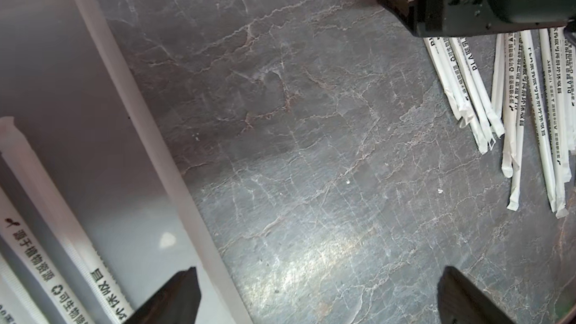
From the fingertips, the distance to the translucent storage box at (146, 119) comes to 13.3cm.
From the fingertips, the distance to the loose straws at (522, 102) comes to 31.2cm.
From the fingertips, the distance to the boxed straws at (56, 209) comes to 14.4cm.
